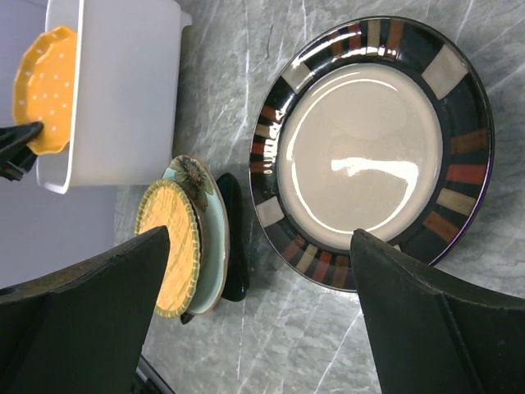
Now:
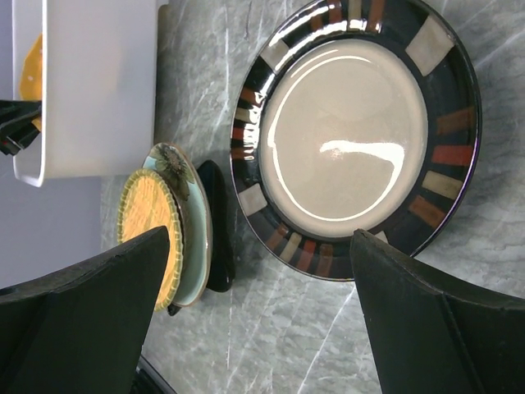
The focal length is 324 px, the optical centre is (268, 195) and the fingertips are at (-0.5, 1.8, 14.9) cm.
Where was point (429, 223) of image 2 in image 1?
[443, 238]
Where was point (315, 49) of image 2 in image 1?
[334, 71]
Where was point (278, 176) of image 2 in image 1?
[296, 189]
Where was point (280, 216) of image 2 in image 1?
[297, 228]
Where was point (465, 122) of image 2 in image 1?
[478, 143]
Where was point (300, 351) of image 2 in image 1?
[312, 363]
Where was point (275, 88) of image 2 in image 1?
[294, 106]
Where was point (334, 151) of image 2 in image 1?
[350, 167]
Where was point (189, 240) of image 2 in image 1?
[207, 249]
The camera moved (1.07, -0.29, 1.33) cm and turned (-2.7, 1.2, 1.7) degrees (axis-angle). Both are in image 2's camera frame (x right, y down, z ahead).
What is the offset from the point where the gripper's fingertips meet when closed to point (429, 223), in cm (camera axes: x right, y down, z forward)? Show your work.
In image 1: (443, 238)
Lens distortion: small
With the camera's turn undone = (443, 238) rotated by (2.7, -1.2, -1.7) degrees = (434, 217)
Parallax in y = 217 - 223 = -6 px, too small to triangulate
Depth by eye: about 20.3 cm
Right of the camera = (x - centre x) * depth / focal length = (429 - 268) * 20.3 / 324 = 10.1 cm
Down from the camera = (y - centre y) * depth / focal length = (223 - 195) * 20.3 / 324 = 1.8 cm
From the fingertips = (right, down, depth) - fingertips = (10.1, 1.8, 20.3) - (-0.5, 1.8, 14.9) = (10.6, 0.0, 5.4) cm
Is that point where the fingertips would close? no
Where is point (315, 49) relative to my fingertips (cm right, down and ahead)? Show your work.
In image 1: (334, 71)
Lens distortion: small
With the camera's turn undone = (334, 71) rotated by (2.7, -1.2, -1.7) degrees = (324, 52)
Parallax in x = 324 - 315 = 9 px, too small to triangulate
Depth by eye: about 27.2 cm
Right of the camera = (x - centre x) * depth / focal length = (315 - 268) * 27.2 / 324 = 3.9 cm
Down from the camera = (y - centre y) * depth / focal length = (49 - 195) * 27.2 / 324 = -12.3 cm
From the fingertips = (right, down, depth) - fingertips = (3.9, -12.3, 27.2) - (-0.5, 1.8, 14.9) = (4.4, -14.1, 12.3) cm
Is that point where the fingertips would close? no
